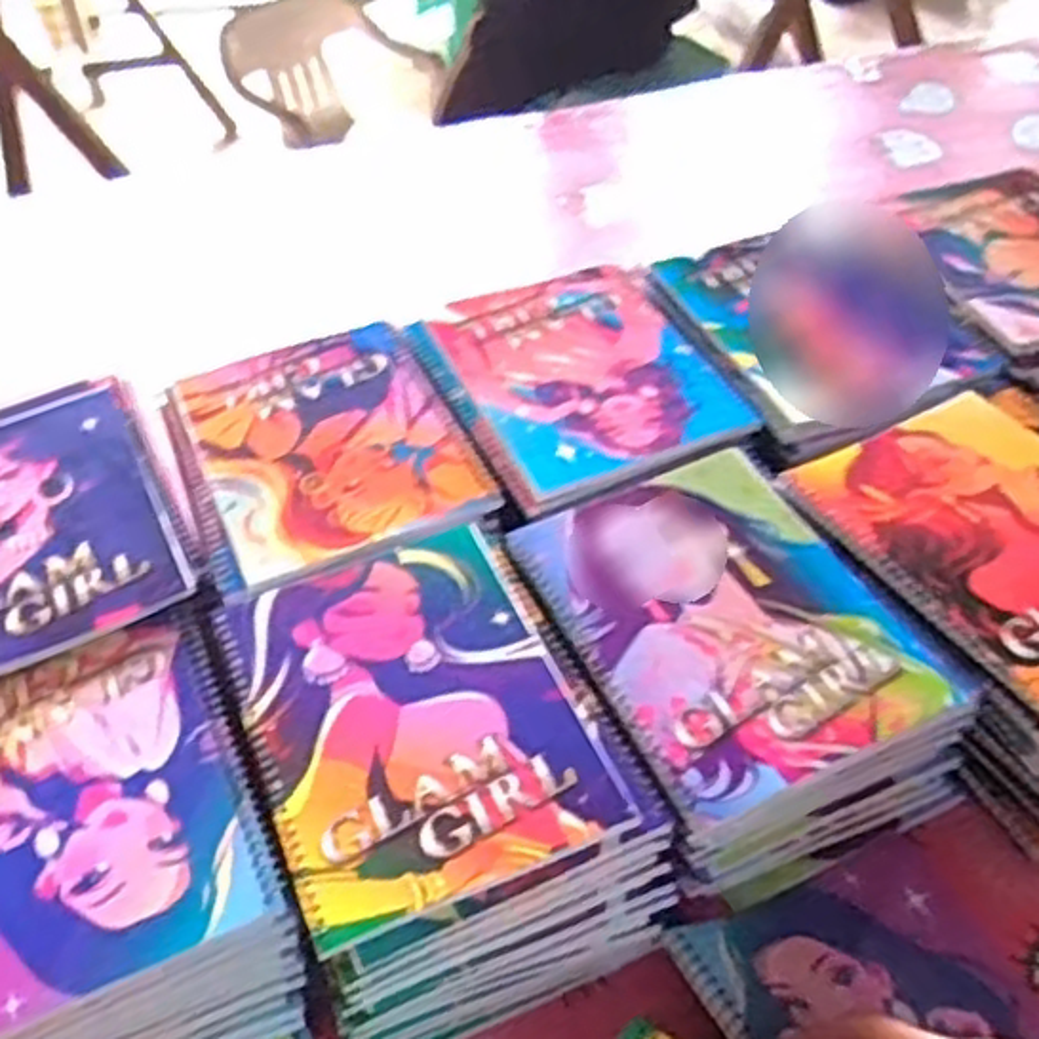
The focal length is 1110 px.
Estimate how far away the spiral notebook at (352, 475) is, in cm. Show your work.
Edges: (192, 511), (457, 420)
Real size ≈ 16.9 cm
Size in pixels = √((457 − 192)² + (511 − 420)²) = 280 px
Depth = focal length × real size / size in pixels = 1110 × 16.9 / 280 = 67.0 cm
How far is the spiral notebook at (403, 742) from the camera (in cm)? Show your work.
Edges: (360, 558), (484, 889)
Real size ≈ 17.0 cm
Size in pixels = √((484 − 360)² + (889 − 558)²) = 353 px
Depth = focal length × real size / size in pixels = 1110 × 17.0 / 353 = 53.5 cm
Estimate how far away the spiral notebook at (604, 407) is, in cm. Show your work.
Edges: (407, 330), (760, 424)
Real size ≈ 23.5 cm
Size in pixels = √((760 − 407)² + (424 − 330)²) = 365 px
Depth = focal length × real size / size in pixels = 1110 × 23.5 / 365 = 71.5 cm
